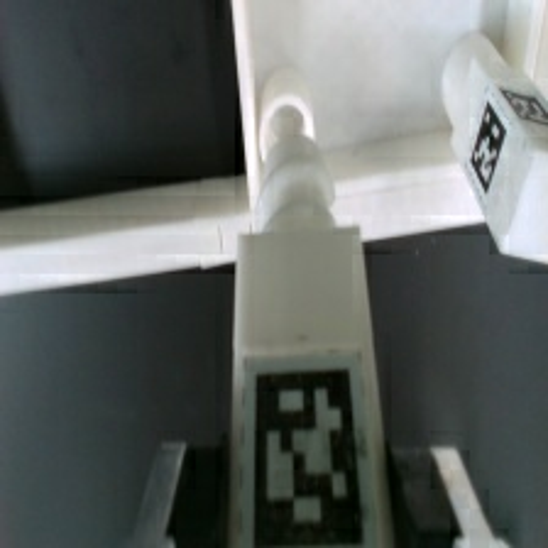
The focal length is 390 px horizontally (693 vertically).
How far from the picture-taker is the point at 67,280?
0.833 ft

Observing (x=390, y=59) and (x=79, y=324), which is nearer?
(x=390, y=59)

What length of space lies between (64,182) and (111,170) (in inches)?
1.29

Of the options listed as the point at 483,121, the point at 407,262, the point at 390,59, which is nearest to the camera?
the point at 483,121

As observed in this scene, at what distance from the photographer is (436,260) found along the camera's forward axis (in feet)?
0.978

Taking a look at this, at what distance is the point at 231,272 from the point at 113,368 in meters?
0.118

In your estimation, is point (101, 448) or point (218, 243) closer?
point (218, 243)

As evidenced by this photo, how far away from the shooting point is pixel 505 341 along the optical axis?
329 mm

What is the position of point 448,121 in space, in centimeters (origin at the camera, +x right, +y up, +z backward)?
(11.2, 5.5, -25.4)

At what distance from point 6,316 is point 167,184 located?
0.506ft

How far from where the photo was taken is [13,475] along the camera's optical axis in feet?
1.229

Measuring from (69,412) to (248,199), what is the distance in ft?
0.704

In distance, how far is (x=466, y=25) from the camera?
0.233 meters

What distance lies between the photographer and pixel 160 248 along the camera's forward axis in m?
0.251

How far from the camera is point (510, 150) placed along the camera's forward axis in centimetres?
17.7

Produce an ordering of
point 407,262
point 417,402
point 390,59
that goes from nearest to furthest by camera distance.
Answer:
point 390,59, point 407,262, point 417,402

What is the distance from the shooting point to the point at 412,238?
0.291m

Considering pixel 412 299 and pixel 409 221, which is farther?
pixel 412 299

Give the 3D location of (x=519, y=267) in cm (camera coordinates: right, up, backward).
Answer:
(18.8, 0.1, -30.2)

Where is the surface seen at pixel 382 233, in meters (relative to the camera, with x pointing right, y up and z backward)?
(0.068, 0.013, -0.251)

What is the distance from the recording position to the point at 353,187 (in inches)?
9.41

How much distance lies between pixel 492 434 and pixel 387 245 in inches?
6.86

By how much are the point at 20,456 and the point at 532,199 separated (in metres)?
0.421
